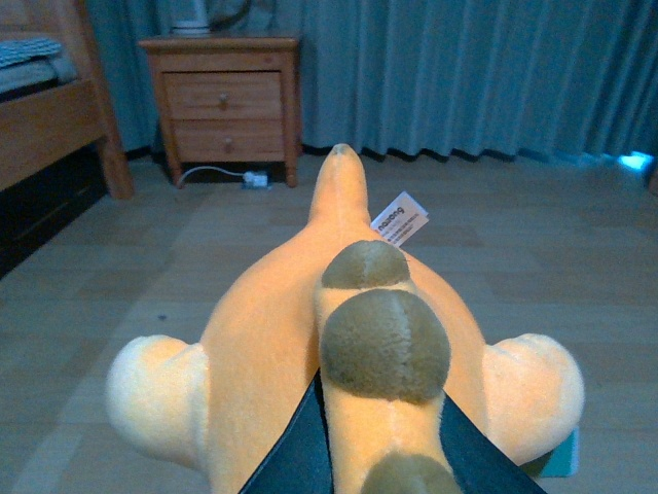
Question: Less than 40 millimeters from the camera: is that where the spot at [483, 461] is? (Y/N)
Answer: N

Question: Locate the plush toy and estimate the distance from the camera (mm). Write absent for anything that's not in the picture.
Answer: [258, 351], 130 millimeters

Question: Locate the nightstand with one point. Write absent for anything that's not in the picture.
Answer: [221, 98]

